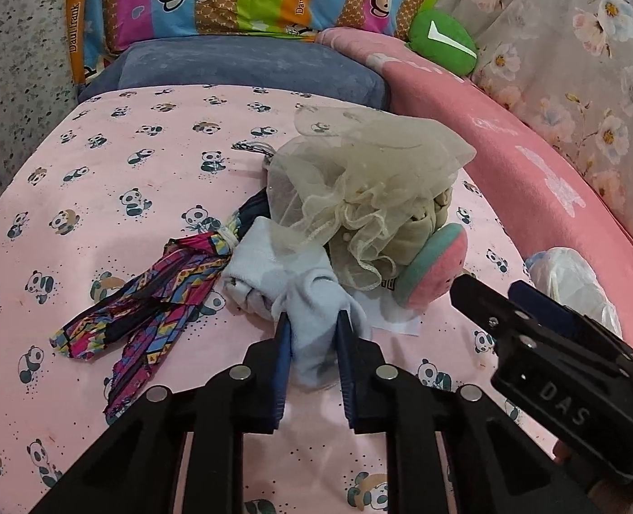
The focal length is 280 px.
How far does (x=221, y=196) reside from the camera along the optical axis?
0.757 ft

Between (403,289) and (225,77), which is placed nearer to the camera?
(403,289)

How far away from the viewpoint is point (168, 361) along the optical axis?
14.5cm

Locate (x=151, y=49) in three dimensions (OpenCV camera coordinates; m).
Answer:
(-0.425, -0.528, 0.469)

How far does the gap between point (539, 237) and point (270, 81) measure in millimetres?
654

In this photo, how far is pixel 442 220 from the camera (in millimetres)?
178

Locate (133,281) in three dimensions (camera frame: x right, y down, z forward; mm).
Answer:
(-118, 17, 151)

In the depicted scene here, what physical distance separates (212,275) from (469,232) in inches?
11.00

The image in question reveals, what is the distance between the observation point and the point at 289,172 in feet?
0.58

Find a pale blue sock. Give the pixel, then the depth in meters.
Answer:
(308, 315), 0.114 meters

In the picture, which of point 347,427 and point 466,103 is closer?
point 347,427

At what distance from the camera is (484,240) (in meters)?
0.29

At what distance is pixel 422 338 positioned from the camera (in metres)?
0.20

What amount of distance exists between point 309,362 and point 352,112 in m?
0.41

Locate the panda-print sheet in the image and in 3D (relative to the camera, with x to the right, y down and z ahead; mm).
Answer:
[86,207], at (-211, -43, 188)

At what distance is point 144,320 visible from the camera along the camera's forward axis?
5.76 inches

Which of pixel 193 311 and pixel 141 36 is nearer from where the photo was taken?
pixel 193 311

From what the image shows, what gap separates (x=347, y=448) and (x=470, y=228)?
276 mm

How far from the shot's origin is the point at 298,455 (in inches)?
5.13

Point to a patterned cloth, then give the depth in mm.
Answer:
[149, 302], 147 mm
